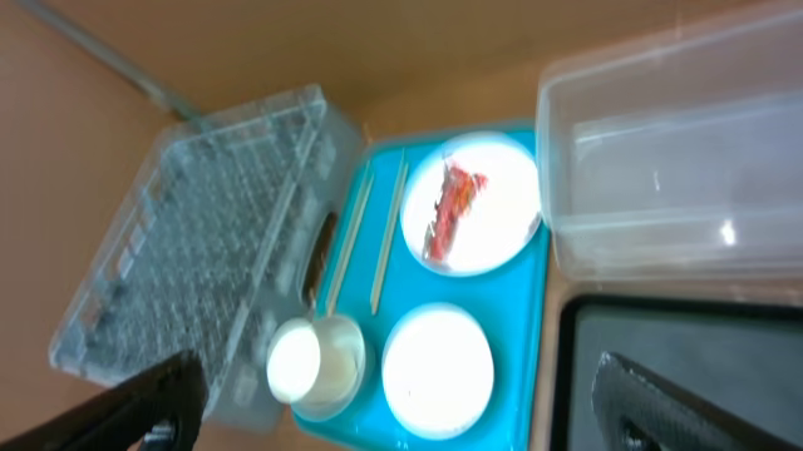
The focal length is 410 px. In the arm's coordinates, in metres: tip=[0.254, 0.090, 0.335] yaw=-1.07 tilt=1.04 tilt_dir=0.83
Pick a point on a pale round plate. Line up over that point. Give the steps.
Pale round plate: pixel (497, 226)
Where the gripper would land: (585, 438)
Offset right in the image ≈ -0.052 m
Offset up in the image ≈ 0.229 m
Image right, in the arm's axes = (cos(yaw), sin(yaw)) = (cos(-1.07), sin(-1.07)) = (0.480, -0.877)
Image up, in the arm's axes = (-sin(yaw), cos(yaw)) = (0.877, 0.480)
Move = offset right · image right + offset up · image up = -0.052 · (0.480, -0.877) + 0.229 · (0.877, 0.480) = (0.176, 0.156) m
Target = tip + move = (0.254, 0.090) + (0.176, 0.156) = (0.430, 0.246) m
Length of the move = √(0.176² + 0.156²) = 0.235 m
Already lined up (within 0.02 m)? 0.235 ≥ 0.02, so no
